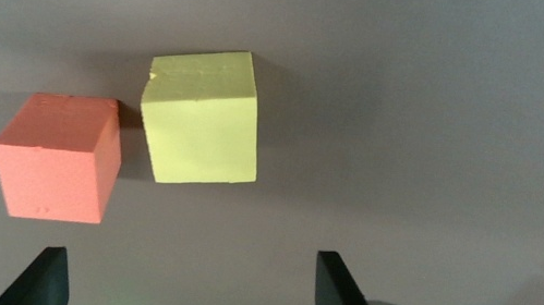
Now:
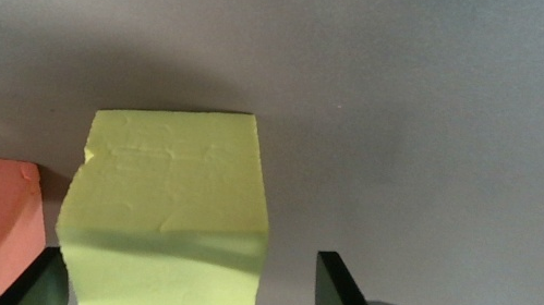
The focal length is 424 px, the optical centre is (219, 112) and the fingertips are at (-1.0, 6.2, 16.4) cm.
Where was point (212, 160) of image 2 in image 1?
[224, 72]
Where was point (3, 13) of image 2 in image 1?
out of view
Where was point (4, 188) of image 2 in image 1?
[99, 111]
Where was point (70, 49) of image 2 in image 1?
[138, 19]
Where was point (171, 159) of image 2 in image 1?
[200, 74]
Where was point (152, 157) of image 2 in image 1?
[189, 74]
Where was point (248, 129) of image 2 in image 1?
[246, 57]
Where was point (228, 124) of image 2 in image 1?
[234, 56]
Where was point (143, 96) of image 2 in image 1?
[181, 45]
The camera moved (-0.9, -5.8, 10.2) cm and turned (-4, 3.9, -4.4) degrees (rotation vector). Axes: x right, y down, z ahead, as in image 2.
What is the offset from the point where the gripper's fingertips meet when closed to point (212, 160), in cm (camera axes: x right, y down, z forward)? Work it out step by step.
In image 1: (224, 72)
Lens distortion: small
Without the rotation = (224, 72) rotated by (4, -3.9, 4.4) degrees = (199, 41)
Shift in y = 41 - 160 = -119 px
Pixels from centre = 41 - 112 = -71 px
Depth = (focal length * move down - pixels from centre * move ahead) / shift = (424 * (-5.8) - (-71) * 10.2) / (-119) = (-2459.2 - (-724.2)) / (-119) = -1735 / (-119) = 14.6 cm
Right of the camera = (x - centre x) * depth / focal length = (212 - 219) * 14.6 / 424 = -0.2 cm
Down from the camera = (y - centre y) * depth / focal length = (160 - 112) * 14.6 / 424 = 1.7 cm
Offset = (right, down, depth) - fingertips = (-0.2, 1.7, 14.6) - (-1.0, 6.2, 16.4) = (0.8, -4.5, -1.8) cm
Between the fingers? no
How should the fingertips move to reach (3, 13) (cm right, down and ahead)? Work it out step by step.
In image 1: out of view, so can't triangulate
Depth by eye ~ 14.6 cm
Right of the camera = (x - centre x) * depth / focal length = (3 - 219) * 14.6 / 424 = -7.4 cm
Down from the camera = (y - centre y) * depth / focal length = (13 - 112) * 14.6 / 424 = -3.4 cm
Offset = (right, down, depth) - fingertips = (-7.4, -3.4, 14.6) - (-1.0, 6.2, 16.4) = (-6.4, -9.6, -1.8) cm
Between the fingers? no
